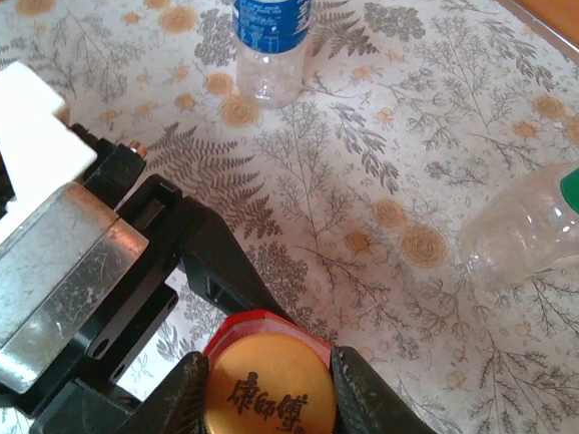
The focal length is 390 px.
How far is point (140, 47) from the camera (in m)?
0.42
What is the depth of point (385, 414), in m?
0.06
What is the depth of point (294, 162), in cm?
36.3
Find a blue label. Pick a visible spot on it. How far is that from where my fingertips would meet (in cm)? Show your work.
Where the fingertips would meet: at (268, 368), depth ≈ 9.6 cm
Blue label: at (272, 28), depth ≈ 29.6 cm
Forward = object depth - fingertip depth = 29.6 - 9.6 = 20.0 cm
Right of the fingertips ≈ 0.8 cm
Down from the fingertips ≈ -19.2 cm
Distance = sqrt(forward^2 + right^2 + down^2) = sqrt(20.0^2 + 0.8^2 + (-19.2)^2) = 27.7 cm
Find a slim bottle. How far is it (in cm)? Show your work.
Pixel: (524, 235)
Edges: (510, 187), (541, 272)
Size in the image = sqrt((541 - 510)^2 + (272 - 187)^2) = 90 px
Real size ≈ 5.9 cm
Depth = focal length * real size / size in the image = 390 * 5.9 / 90 = 25.6 cm
